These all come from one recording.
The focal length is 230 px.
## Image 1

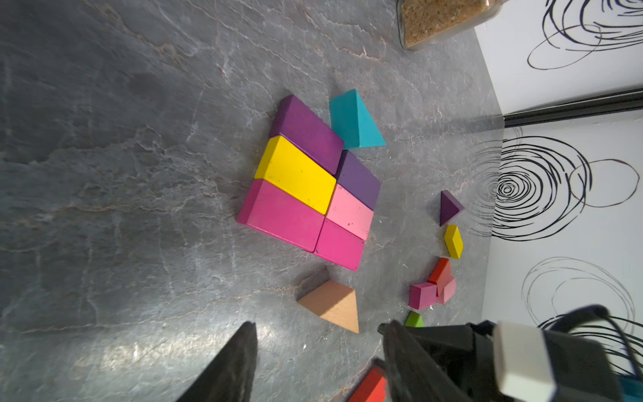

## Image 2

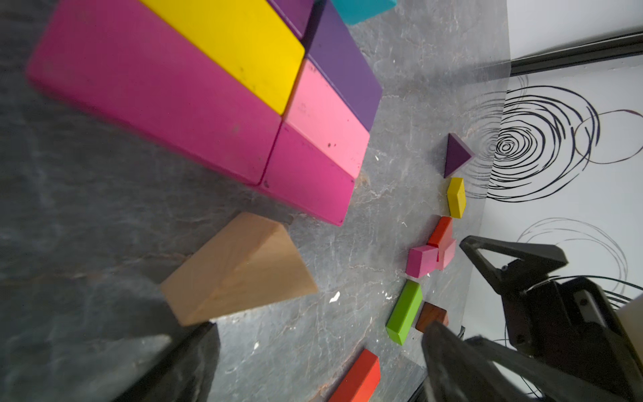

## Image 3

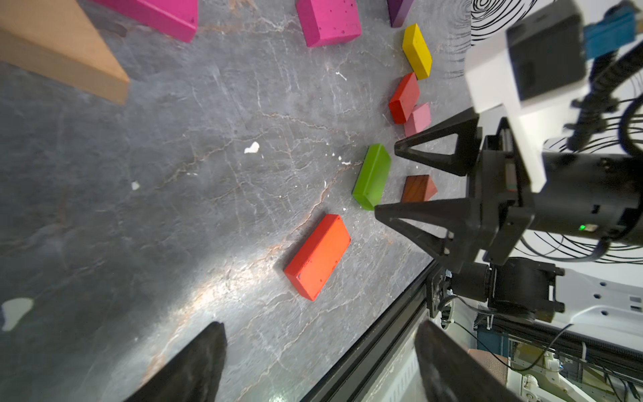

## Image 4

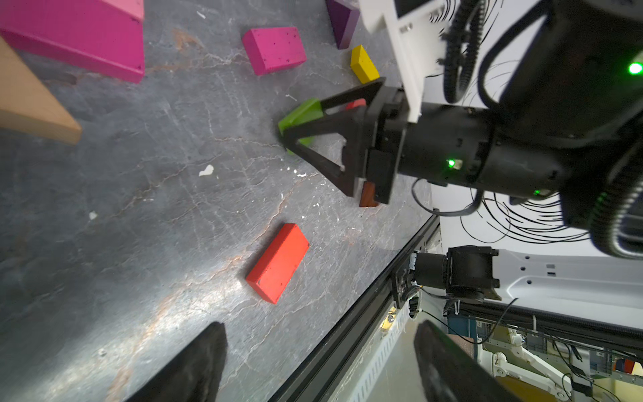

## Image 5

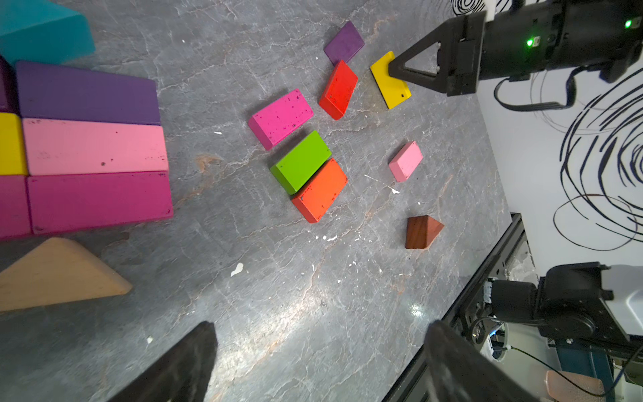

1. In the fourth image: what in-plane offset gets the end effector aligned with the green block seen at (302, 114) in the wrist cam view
2 centimetres to the left, then 6 centimetres up
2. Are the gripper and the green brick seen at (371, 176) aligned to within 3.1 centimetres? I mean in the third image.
no
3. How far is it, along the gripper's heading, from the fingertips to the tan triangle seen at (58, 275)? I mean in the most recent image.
2 centimetres
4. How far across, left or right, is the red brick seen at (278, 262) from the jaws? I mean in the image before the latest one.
3 centimetres to the left
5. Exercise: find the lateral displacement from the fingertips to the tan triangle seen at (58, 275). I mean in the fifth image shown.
12 centimetres to the left
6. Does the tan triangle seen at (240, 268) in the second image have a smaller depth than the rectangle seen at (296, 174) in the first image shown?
yes
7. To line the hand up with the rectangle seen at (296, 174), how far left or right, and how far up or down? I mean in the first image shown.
2 centimetres to the left, then 3 centimetres up
